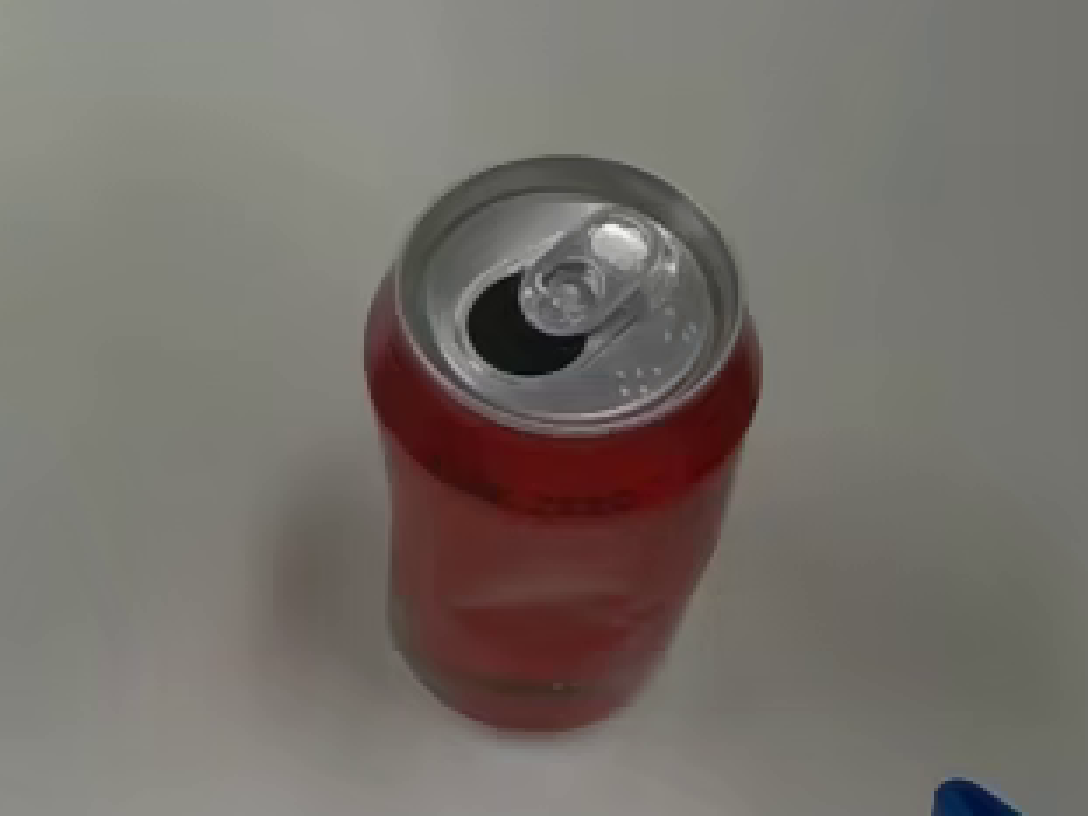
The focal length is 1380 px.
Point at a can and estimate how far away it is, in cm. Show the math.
Position in the image: (564, 408)
Edge pixels: (385, 460), (747, 424)
Size in pixels = √((747 - 385)² + (460 - 424)²) = 364 px
True size ≈ 5.9 cm
Depth = focal length · true size / size in pixels = 1380 · 5.9 / 364 = 22.4 cm
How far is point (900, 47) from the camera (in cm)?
42.0
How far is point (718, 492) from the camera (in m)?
0.230
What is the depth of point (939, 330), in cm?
36.5
